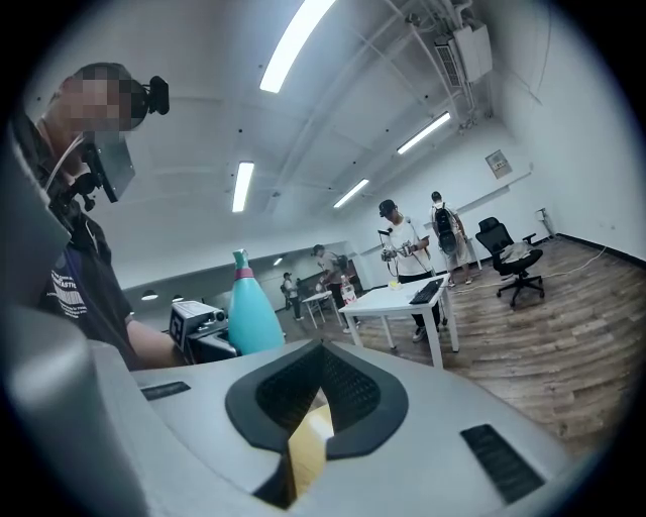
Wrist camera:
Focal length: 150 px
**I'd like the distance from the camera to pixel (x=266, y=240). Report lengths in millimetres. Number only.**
4486

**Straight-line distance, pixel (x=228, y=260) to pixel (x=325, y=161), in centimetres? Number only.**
360.2

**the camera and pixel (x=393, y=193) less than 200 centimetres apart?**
no

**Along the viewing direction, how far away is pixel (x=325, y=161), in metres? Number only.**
3.380

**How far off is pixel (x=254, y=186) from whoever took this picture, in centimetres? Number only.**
357.3

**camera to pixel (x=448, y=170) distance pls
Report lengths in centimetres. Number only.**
305.2

